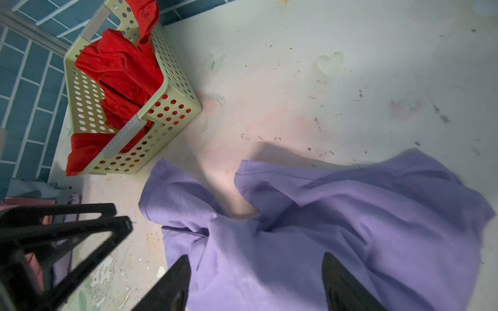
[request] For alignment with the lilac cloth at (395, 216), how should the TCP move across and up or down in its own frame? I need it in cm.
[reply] To center the lilac cloth at (395, 216) on the tool axis, the gripper moves 12.8 cm to the right and 2.3 cm down.
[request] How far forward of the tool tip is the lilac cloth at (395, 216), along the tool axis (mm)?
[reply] About 56 mm, forward only.
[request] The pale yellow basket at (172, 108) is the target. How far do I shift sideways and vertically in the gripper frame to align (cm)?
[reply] Shift 11.8 cm to the left and 3.7 cm up.
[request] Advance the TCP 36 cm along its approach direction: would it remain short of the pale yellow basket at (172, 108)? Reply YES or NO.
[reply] NO.
